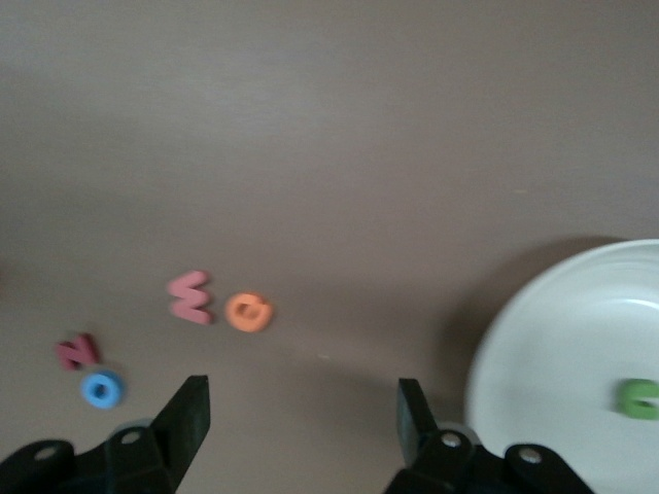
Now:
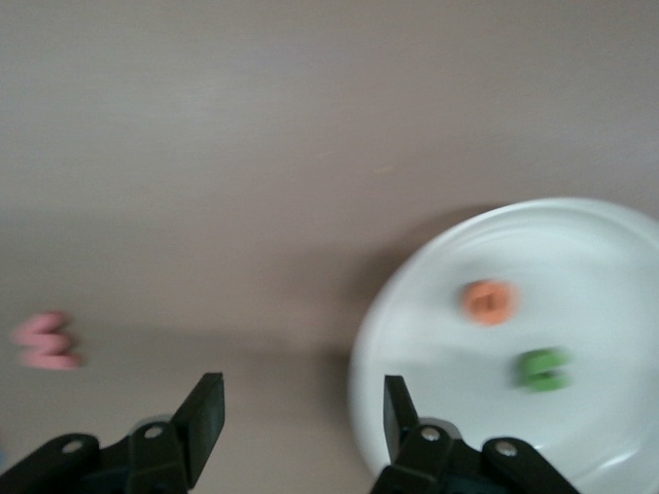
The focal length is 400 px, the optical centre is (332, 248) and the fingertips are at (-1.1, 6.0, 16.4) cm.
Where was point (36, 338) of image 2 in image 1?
[186, 292]
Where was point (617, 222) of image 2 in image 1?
out of view
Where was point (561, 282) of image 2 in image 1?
out of view
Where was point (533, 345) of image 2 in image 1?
[637, 374]
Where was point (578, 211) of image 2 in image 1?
out of view
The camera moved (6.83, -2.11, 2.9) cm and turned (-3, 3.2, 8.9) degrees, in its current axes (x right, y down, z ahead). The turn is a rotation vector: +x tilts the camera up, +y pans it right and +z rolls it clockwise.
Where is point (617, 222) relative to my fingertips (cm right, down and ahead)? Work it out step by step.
Match in image 1: out of view, so can't triangulate
Estimated depth ≈ 20.5 cm
Right of the camera ≈ 14.8 cm
Down from the camera ≈ -1.3 cm
Offset = (right, down, depth) - fingertips = (14.8, -1.3, 20.5) - (-1.1, 6.0, 16.4) = (15.9, -7.3, 4.1) cm
If I closed now, would that point be between the fingertips? no
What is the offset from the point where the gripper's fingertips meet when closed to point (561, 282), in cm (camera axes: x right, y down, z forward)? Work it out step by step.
Match in image 1: out of view, so can't triangulate
Estimated depth ≈ 22.4 cm
Right of the camera ≈ 13.0 cm
Down from the camera ≈ 1.9 cm
Offset = (right, down, depth) - fingertips = (13.0, 1.9, 22.4) - (-1.1, 6.0, 16.4) = (14.1, -4.1, 6.0) cm
If I closed now, would that point be between the fingertips? no
